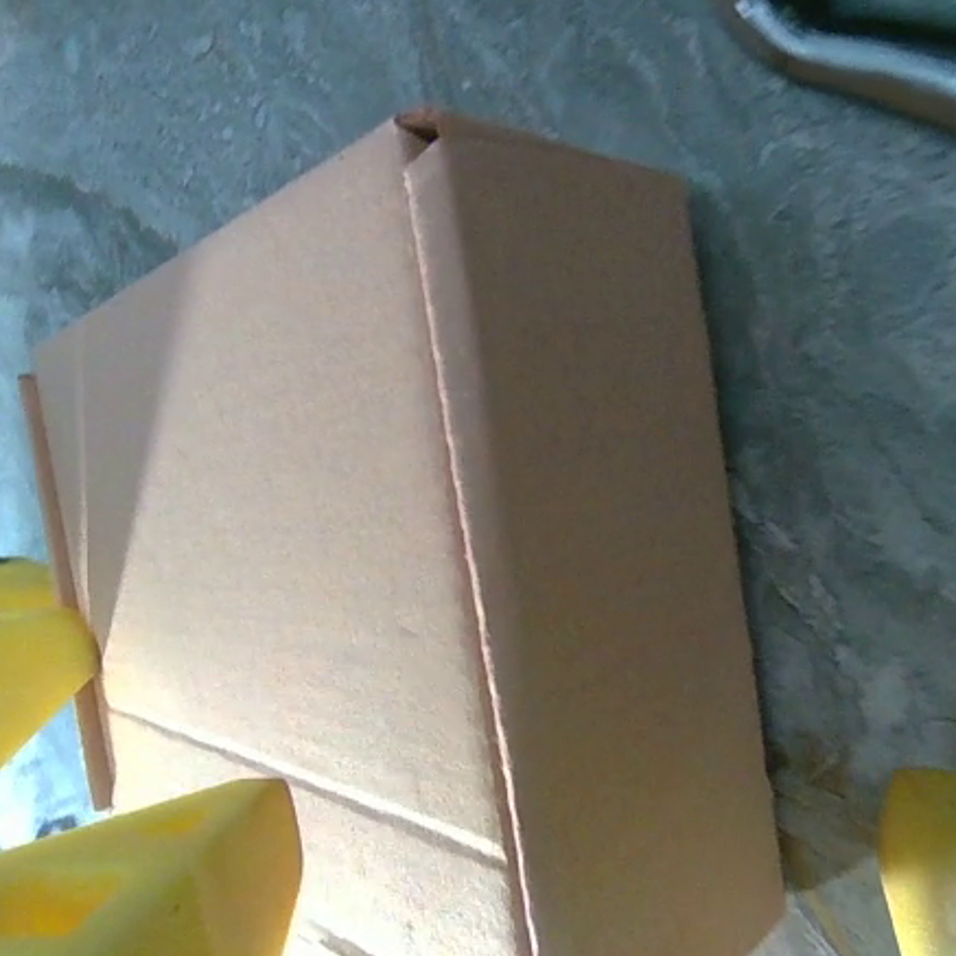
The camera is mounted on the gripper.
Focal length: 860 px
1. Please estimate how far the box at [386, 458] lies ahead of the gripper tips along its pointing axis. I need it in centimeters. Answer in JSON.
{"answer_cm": 1.5}
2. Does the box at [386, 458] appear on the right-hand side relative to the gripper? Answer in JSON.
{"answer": false}
